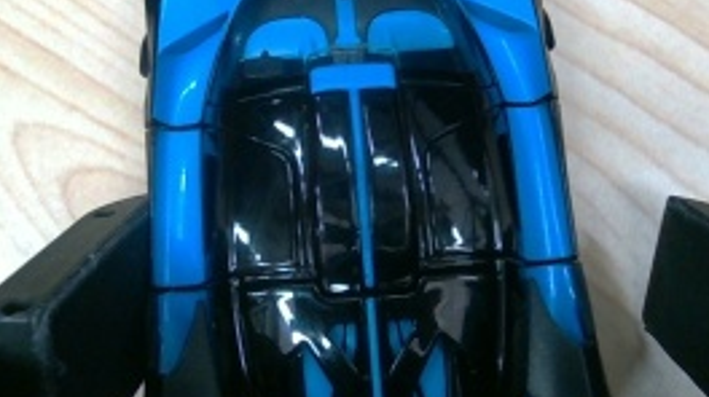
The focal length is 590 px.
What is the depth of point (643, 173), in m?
0.111
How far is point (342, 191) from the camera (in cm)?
7.5
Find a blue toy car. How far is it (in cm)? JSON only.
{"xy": [377, 382], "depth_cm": 7.1}
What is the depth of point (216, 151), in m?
0.079
